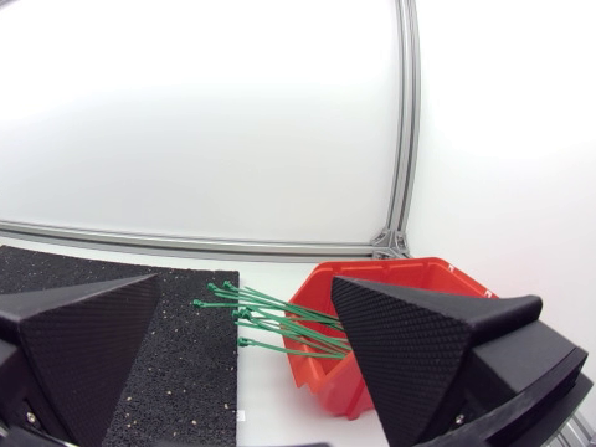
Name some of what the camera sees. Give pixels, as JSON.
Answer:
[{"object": "green cable ties", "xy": [292, 325]}]

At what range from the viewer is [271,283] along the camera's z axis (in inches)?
20.65

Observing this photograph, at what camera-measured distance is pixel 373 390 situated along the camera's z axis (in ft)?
0.257

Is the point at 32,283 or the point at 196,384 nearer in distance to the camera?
the point at 196,384

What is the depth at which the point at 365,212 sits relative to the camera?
2.224 feet

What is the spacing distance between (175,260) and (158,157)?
9.11 inches

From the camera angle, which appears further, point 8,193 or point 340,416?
point 8,193

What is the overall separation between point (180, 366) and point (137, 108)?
1.741ft

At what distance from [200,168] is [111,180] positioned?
22.1 cm

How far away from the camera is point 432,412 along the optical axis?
0.159 ft

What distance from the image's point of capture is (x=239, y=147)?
1.905ft

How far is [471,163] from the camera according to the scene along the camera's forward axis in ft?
1.425

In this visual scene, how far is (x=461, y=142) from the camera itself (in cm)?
45.6

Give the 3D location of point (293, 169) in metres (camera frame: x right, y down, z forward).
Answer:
(-0.008, -0.119, 0.617)

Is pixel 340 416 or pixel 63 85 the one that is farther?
pixel 63 85

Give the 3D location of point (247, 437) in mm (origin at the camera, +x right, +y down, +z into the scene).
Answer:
(-37, 207, 211)

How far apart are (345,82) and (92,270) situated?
662 mm

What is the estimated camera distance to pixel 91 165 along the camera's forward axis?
521 mm
